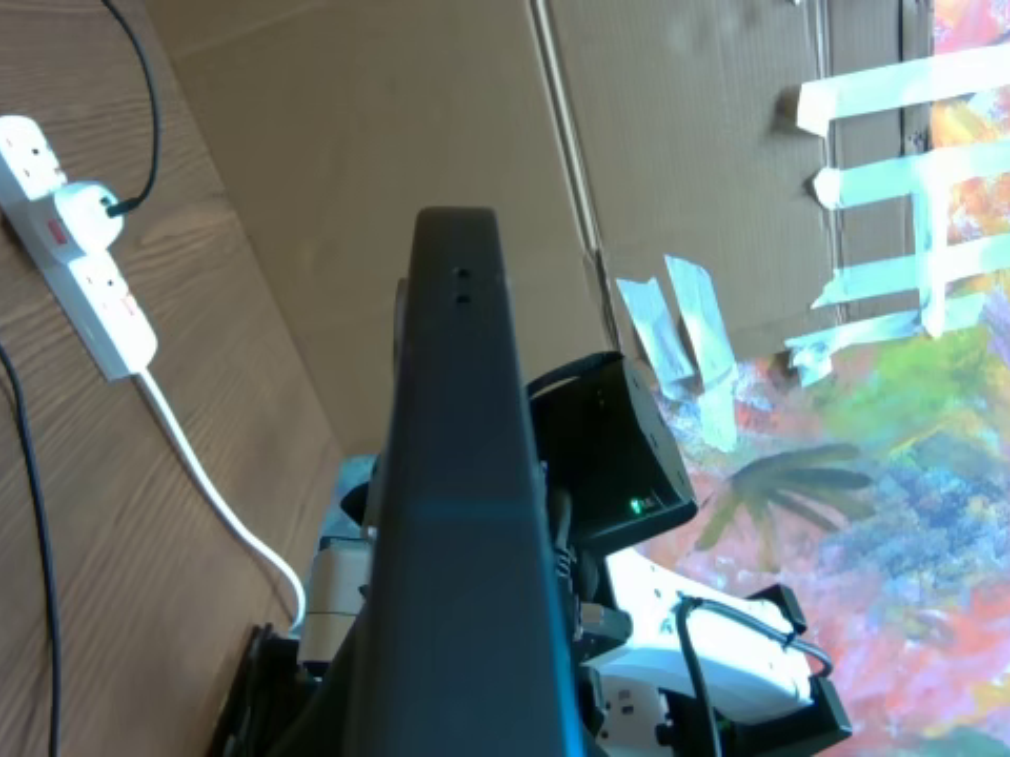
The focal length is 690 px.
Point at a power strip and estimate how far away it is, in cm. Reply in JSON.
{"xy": [53, 209], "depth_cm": 47.5}
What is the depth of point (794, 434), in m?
1.036
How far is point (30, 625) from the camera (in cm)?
42.2
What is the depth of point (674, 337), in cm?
96.2
